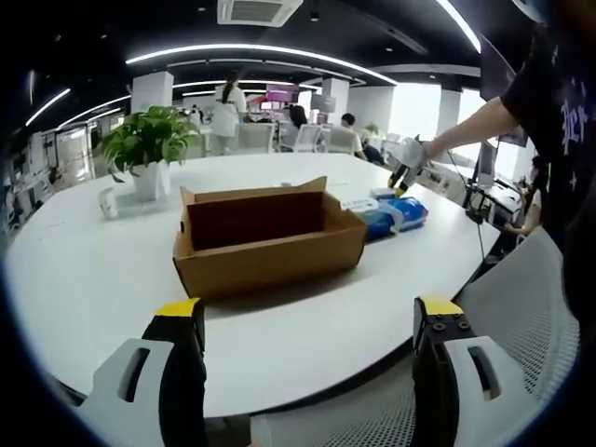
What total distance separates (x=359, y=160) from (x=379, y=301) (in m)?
1.109

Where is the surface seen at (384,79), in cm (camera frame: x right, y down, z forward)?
(232.0, -408.9, 455.4)

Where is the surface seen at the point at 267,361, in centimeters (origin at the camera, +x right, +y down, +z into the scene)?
(-4.6, 17.2, 18.4)

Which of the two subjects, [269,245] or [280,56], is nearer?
[269,245]

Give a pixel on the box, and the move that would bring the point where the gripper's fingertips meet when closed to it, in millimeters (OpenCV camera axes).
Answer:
(265,237), offset (-82, -5, 279)

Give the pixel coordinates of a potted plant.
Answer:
[145,144]

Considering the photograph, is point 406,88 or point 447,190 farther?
point 406,88

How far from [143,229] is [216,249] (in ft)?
0.770

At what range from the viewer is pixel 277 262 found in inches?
10.39

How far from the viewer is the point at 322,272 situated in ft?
1.031

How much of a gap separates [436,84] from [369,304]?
5.978 meters

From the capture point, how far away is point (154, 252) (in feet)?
1.026

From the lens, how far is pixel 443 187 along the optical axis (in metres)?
2.137

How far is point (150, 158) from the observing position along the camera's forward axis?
16.97 inches

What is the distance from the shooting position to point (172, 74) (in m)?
3.647

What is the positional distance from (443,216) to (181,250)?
76.1cm

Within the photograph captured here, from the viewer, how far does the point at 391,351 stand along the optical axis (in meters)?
0.199

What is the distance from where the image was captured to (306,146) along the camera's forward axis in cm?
312.3

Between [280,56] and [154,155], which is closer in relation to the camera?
[154,155]
